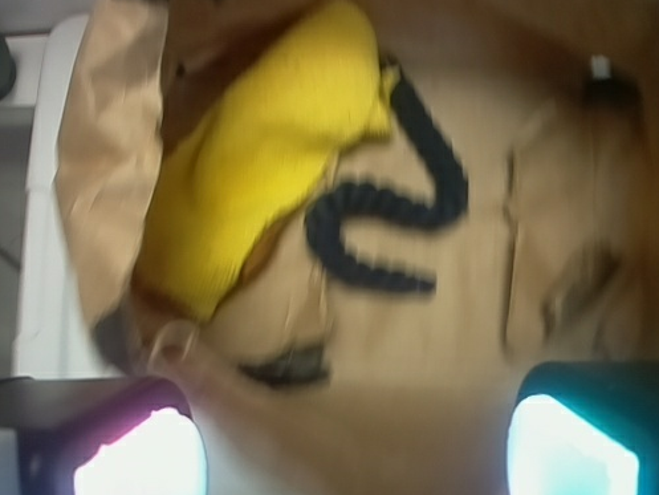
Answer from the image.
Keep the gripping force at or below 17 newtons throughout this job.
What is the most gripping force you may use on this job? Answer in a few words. 17 newtons
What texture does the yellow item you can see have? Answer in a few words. Fine ribbed, fabric-like
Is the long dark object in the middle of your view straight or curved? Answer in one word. Curved
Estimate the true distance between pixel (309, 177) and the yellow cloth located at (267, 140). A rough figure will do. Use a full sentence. The yellow cloth located at (267, 140) lies at a distance from pixel (309, 177) of about 3cm.
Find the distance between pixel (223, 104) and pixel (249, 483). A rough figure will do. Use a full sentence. A string stretched from pixel (223, 104) to pixel (249, 483) would measure 20cm.
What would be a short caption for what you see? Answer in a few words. Yellow cloth and dark snake-like object on brown cardboard
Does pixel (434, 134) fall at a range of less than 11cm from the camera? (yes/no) no
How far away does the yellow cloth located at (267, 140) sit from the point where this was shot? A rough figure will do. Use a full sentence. From the look of it, the yellow cloth located at (267, 140) is 23cm from the camera.
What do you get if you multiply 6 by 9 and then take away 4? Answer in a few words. 50
